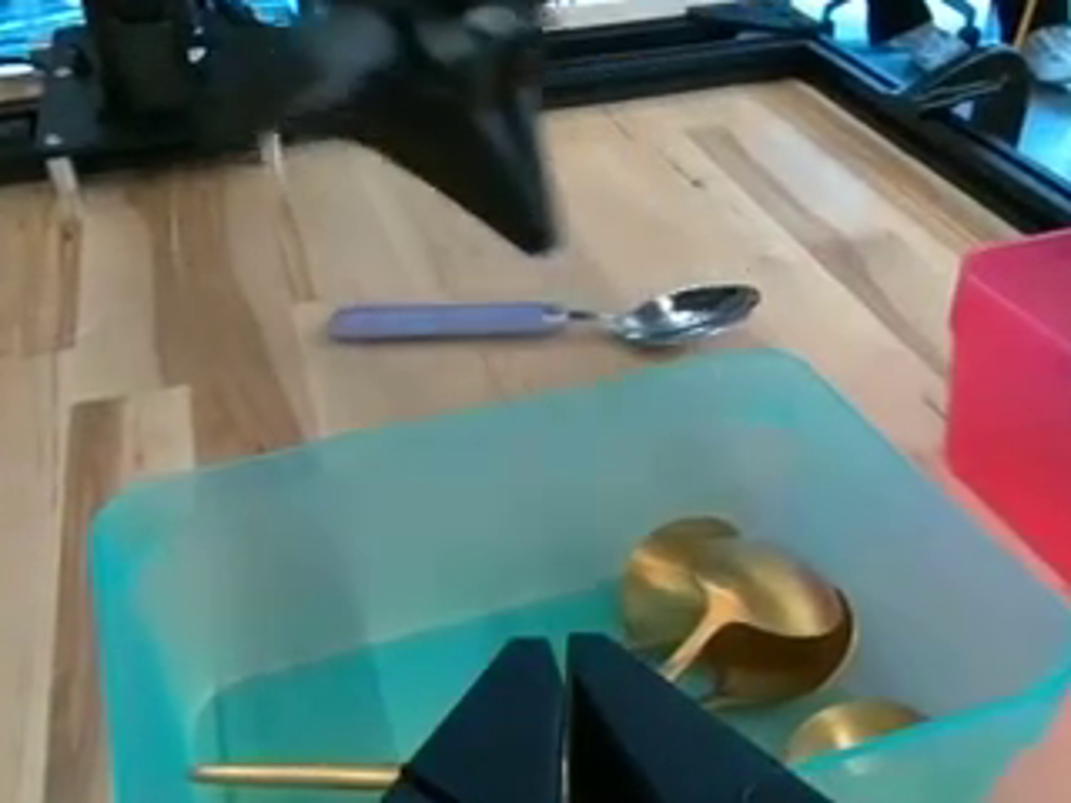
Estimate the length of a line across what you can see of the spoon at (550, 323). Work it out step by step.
True size: about 16.8 cm
Edge pixels: (333, 336), (750, 312)
Size in the image = sqrt((750 - 333)^2 + (336 - 312)^2) = 418 px
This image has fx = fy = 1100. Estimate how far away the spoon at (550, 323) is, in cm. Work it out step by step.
Distance from the camera = focal length * true size / size in the image = 1100 * 16.8 / 418 = 44.2 cm
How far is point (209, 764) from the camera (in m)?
0.256
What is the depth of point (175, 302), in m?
0.465
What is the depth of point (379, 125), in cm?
36.8
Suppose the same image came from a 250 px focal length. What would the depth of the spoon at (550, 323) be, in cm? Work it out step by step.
Distance from the camera = focal length * true size / size in the image = 250 * 16.8 / 418 = 10.0 cm
